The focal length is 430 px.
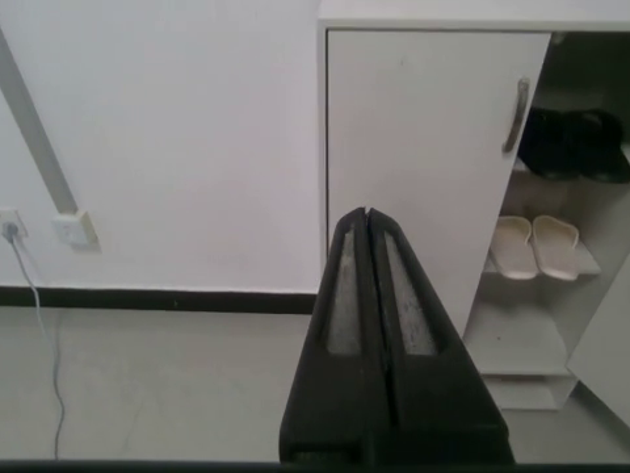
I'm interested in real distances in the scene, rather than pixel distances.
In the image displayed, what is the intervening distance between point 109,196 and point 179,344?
1.246 ft

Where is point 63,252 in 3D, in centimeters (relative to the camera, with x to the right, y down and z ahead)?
(-59.0, 3.9, 103.1)

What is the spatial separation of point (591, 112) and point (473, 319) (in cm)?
45.9

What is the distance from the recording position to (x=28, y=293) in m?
1.11

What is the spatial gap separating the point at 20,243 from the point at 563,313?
47.70 inches

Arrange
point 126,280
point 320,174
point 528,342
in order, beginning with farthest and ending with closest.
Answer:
1. point 126,280
2. point 528,342
3. point 320,174

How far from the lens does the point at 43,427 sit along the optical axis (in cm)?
89.9

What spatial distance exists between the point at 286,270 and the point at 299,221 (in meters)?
0.15

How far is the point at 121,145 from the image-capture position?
2.783 feet

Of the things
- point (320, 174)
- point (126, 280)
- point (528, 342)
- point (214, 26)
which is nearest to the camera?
point (320, 174)

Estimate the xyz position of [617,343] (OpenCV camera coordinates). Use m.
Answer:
(0.506, 0.179, 0.690)

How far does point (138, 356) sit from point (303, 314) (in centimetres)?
40.0

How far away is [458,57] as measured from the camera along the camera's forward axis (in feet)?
1.50

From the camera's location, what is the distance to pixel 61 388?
0.97 metres

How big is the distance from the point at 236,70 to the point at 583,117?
57.8 cm

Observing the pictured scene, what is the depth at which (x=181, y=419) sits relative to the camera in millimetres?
898

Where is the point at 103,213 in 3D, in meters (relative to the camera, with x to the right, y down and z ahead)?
(-0.460, -0.050, 0.951)

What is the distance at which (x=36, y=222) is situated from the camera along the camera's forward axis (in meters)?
0.98

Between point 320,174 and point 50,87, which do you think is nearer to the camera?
point 320,174

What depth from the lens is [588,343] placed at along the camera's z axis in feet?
2.43

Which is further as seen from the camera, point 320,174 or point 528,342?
point 528,342

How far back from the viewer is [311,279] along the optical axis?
102.5cm

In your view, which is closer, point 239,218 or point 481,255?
point 481,255
